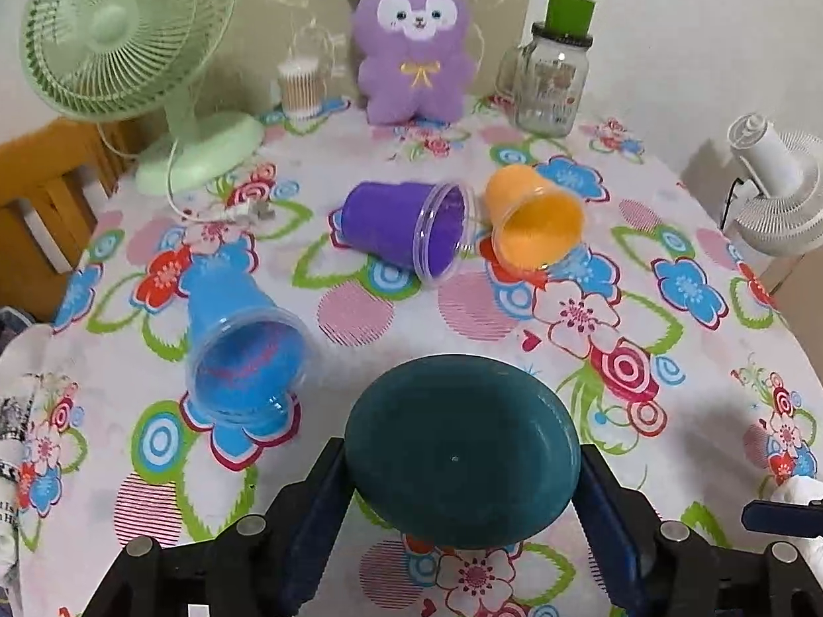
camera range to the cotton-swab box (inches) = 15.9
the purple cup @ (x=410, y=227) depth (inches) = 9.6
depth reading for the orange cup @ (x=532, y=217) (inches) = 12.8
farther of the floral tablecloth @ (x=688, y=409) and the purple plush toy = purple plush toy
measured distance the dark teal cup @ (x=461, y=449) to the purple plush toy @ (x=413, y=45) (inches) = 17.3
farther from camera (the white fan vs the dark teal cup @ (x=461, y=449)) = white fan
